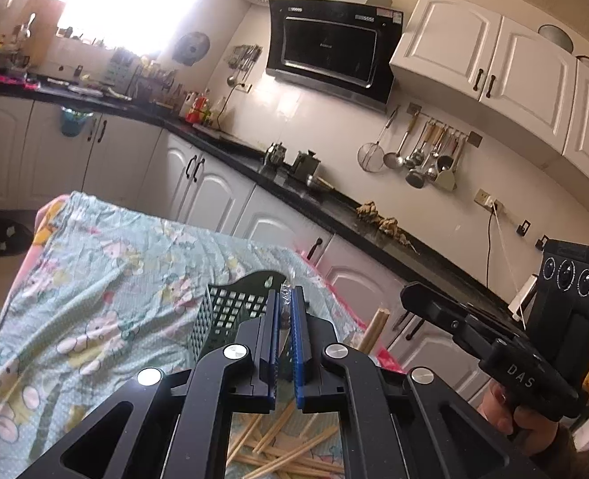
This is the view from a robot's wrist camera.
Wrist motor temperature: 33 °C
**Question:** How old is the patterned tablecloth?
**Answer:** Can't tell from the photo

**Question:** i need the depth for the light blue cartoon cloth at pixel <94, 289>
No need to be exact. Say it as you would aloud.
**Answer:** thirty-six centimetres

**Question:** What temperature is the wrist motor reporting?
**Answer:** The wrist motor is reporting 33 °C.

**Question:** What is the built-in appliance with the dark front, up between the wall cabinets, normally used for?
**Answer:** Heating or cooking food

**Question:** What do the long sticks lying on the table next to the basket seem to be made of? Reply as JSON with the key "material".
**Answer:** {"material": "wood"}

